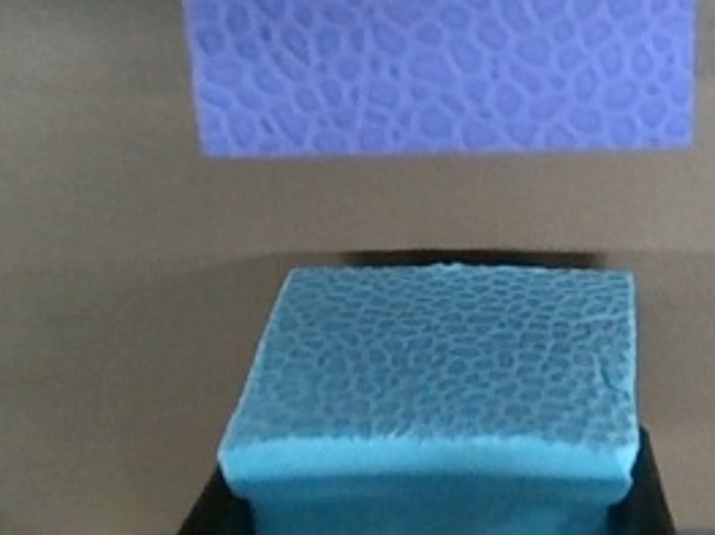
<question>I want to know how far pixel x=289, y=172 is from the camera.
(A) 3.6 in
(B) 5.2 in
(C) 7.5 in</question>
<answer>C</answer>
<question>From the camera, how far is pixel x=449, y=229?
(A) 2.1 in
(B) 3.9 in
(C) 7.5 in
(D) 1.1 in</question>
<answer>C</answer>
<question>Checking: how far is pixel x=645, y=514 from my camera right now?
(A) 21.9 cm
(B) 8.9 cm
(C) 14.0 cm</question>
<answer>C</answer>
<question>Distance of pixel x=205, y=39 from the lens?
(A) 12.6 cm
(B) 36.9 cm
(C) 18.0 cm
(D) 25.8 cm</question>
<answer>C</answer>
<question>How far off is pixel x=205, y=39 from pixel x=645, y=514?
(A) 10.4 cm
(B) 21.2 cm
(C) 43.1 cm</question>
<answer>A</answer>
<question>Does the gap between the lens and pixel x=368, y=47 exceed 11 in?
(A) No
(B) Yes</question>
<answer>A</answer>
